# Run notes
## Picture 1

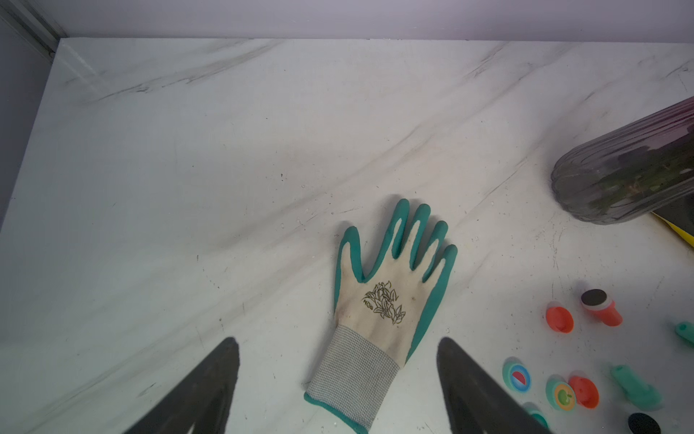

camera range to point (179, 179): 0.293 m
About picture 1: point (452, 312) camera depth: 0.274 m
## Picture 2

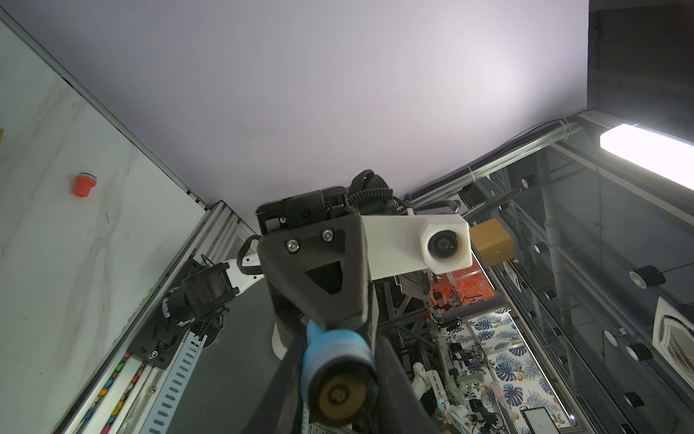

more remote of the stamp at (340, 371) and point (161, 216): point (161, 216)
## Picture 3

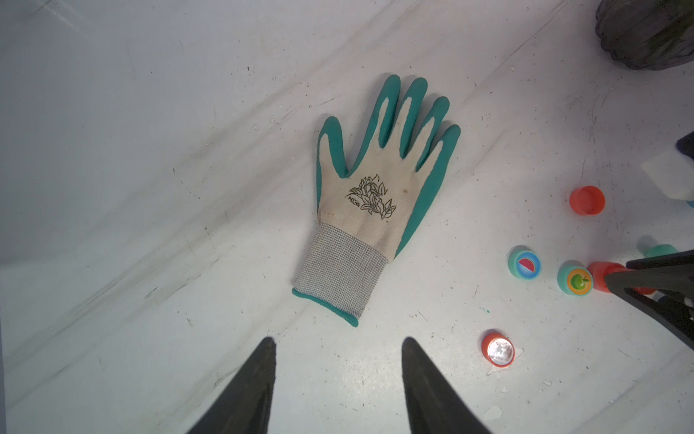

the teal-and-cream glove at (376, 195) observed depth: 0.237 m
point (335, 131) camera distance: 0.236 m
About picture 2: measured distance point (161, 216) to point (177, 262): 0.104 m
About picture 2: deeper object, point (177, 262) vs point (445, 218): point (177, 262)
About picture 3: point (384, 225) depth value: 0.233 m
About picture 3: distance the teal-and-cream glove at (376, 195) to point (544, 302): 0.186 m
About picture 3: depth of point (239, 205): 0.251 m
